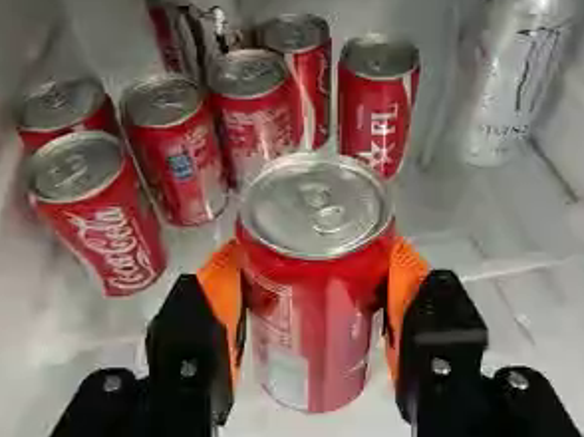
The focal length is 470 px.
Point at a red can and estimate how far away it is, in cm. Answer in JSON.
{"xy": [82, 177], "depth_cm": 25.7}
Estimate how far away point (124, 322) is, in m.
0.311
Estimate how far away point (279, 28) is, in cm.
35.8
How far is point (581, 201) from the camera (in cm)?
35.8
